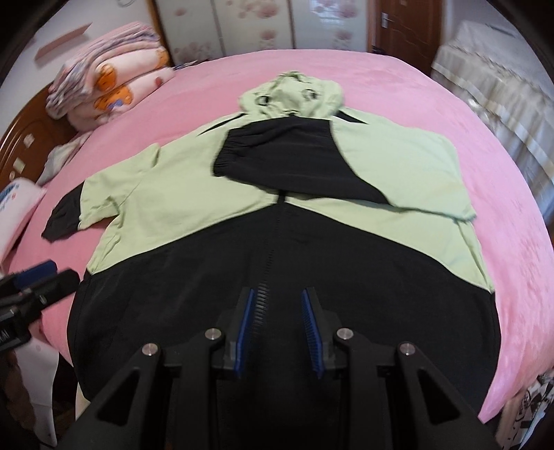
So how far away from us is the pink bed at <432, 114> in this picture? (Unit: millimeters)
Roughly 377 millimeters
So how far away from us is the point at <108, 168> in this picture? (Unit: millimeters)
Roughly 382 millimeters
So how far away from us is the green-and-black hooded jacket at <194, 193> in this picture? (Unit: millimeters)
Roughly 284 millimeters
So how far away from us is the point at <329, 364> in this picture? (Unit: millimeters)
Roughly 65 millimeters
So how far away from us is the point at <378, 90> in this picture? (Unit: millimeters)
Roughly 468 millimeters
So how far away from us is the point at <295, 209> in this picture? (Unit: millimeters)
Roughly 251 millimeters
